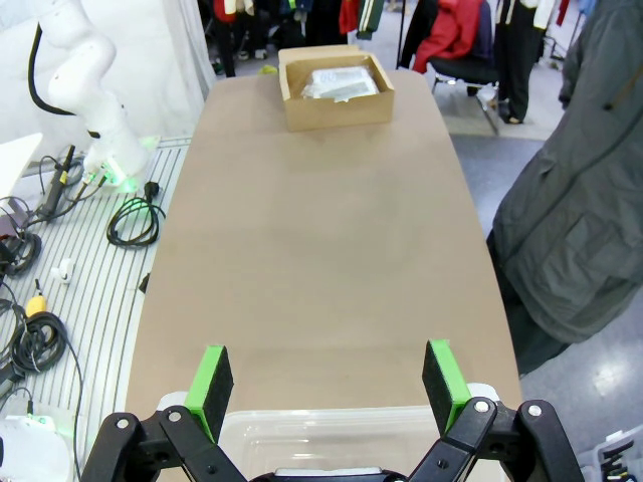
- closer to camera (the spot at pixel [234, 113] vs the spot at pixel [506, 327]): The spot at pixel [506, 327]
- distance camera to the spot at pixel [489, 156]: 2.05 m
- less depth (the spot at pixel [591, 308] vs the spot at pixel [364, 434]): The spot at pixel [364, 434]
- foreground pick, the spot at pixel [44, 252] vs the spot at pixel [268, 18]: The spot at pixel [44, 252]
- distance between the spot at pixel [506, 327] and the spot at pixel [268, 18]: 2.88 m
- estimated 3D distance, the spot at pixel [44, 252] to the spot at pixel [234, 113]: 0.65 m
